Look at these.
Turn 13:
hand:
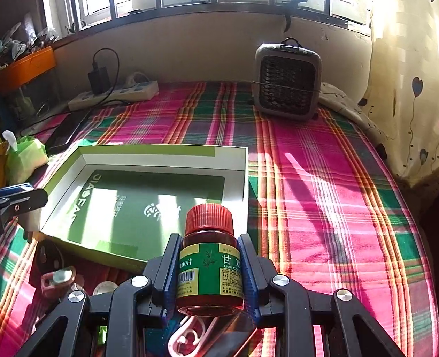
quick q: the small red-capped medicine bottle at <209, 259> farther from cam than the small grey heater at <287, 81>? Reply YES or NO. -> NO
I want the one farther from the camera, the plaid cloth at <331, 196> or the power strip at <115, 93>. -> The power strip
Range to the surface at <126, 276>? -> ~6.5 in
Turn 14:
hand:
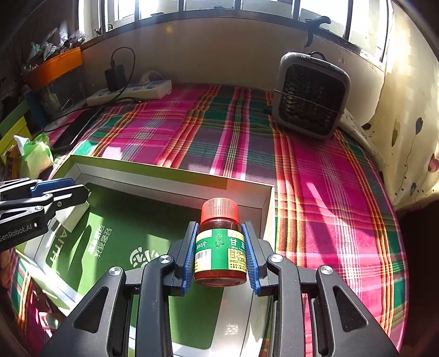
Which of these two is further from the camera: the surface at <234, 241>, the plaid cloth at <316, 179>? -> The plaid cloth at <316, 179>
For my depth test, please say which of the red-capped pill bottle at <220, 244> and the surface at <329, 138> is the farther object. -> The surface at <329, 138>
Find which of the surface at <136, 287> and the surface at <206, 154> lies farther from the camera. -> The surface at <206, 154>
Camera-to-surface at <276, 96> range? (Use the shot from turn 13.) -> ~13.6 in
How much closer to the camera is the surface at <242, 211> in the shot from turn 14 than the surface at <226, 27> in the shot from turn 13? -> 10.7 in
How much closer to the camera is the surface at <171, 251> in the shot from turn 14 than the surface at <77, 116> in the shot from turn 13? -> 12.6 in
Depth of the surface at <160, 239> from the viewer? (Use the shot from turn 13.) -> ~7.6 in
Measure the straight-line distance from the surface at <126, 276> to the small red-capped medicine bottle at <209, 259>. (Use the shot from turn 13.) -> ~4.7 in
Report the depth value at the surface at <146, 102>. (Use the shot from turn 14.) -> ~12.2 in
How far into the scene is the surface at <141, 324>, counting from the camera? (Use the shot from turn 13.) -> ~2.4 in
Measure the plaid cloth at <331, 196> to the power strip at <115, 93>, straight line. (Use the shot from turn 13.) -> ~19.5 in
